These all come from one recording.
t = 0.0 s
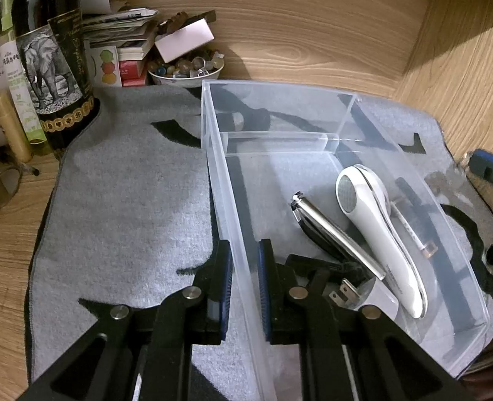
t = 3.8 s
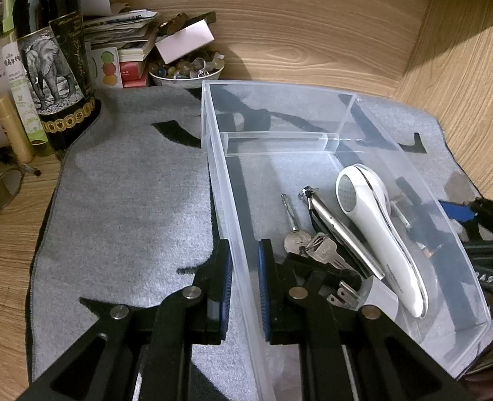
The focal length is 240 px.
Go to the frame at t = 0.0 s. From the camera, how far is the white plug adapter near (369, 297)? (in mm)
Roughly 127 mm.
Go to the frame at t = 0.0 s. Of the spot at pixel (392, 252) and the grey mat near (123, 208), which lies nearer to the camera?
Looks like the spot at pixel (392, 252).
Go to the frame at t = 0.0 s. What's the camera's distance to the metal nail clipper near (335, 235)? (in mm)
Its depth is about 170 mm.
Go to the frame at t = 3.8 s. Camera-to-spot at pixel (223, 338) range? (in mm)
That's 68 mm.
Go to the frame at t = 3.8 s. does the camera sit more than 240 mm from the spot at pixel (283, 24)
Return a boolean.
True
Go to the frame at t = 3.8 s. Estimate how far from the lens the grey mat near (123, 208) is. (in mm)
I'd estimate 182 mm.
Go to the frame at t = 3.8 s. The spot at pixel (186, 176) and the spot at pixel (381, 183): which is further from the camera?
The spot at pixel (186, 176), by depth.
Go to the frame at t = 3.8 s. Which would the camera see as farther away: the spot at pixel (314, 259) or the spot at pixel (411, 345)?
The spot at pixel (314, 259) is further.
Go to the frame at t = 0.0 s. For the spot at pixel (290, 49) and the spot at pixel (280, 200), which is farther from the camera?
The spot at pixel (290, 49) is farther.
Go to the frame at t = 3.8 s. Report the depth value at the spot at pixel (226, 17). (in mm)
Its depth is about 281 mm.
